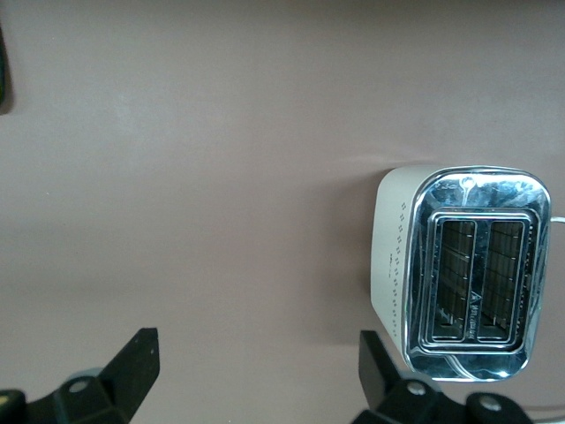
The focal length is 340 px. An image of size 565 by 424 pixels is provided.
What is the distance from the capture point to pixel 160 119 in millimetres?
524

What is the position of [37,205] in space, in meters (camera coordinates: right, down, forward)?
(-0.398, -0.013, 0.544)

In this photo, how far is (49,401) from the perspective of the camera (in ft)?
0.339

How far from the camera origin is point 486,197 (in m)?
0.357

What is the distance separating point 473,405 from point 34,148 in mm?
643

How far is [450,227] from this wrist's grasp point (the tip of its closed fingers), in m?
0.299

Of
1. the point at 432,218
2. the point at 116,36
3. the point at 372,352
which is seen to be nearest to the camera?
the point at 372,352

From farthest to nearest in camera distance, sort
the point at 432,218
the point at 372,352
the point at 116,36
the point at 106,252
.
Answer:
the point at 106,252 → the point at 116,36 → the point at 432,218 → the point at 372,352

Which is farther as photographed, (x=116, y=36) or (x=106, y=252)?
(x=106, y=252)

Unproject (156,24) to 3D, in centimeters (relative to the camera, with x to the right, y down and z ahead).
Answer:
(-19.1, -28.2, 50.5)

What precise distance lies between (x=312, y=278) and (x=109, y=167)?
369 millimetres

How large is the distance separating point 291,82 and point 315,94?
4.0 cm

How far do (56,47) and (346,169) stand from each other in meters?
0.478

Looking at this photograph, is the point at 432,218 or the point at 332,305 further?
the point at 332,305

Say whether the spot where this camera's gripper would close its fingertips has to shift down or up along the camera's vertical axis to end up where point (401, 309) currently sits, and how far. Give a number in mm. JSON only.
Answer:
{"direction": "down", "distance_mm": 51}

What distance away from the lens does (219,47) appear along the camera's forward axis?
20.04 inches

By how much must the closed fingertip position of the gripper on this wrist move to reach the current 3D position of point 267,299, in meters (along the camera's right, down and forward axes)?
(-0.017, 0.082, 0.401)

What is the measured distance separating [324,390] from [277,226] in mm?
300

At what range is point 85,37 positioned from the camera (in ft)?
1.666

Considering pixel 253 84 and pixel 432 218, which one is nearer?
pixel 432 218

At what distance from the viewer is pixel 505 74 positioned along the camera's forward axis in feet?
1.681

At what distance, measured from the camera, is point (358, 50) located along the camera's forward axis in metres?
0.509

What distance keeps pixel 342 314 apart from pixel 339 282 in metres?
0.055

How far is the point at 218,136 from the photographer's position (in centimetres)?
52.8

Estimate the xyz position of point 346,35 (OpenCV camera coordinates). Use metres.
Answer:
(0.092, -0.265, 0.506)

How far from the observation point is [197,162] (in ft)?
1.750

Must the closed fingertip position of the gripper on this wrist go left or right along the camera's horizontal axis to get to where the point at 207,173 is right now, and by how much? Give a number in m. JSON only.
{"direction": "left", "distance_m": 0.111}
